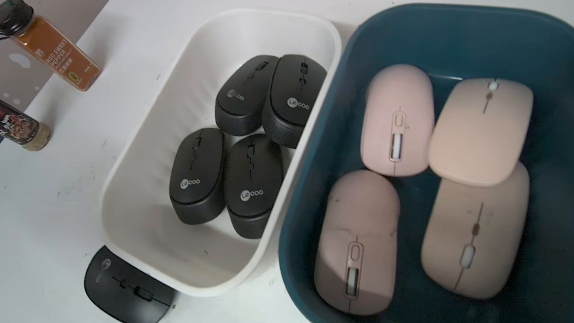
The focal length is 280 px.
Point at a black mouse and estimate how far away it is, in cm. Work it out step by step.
Position in the image: (299, 74)
Endpoints: (272, 140), (307, 56)
Size in pixels = √((307 - 272)² + (140 - 56)²) = 91 px
Real size ≈ 9.3 cm
Depth = focal length · real size / size in pixels = 280 · 9.3 / 91 = 28.6 cm
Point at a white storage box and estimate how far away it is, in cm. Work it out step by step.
Position in the image: (199, 258)
Endpoints: (169, 285), (258, 10)
Size in pixels = √((258 - 169)² + (285 - 10)²) = 289 px
Real size ≈ 25.0 cm
Depth = focal length · real size / size in pixels = 280 · 25.0 / 289 = 24.2 cm
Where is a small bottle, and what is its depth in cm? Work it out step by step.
Position in the image: (13, 19)
Endpoints: (36, 57), (57, 29)
Size in pixels = √((57 - 36)² + (57 - 29)²) = 35 px
Real size ≈ 4.1 cm
Depth = focal length · real size / size in pixels = 280 · 4.1 / 35 = 32.8 cm
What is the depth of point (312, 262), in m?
0.228
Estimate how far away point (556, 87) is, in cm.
20.3
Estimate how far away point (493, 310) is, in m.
0.194
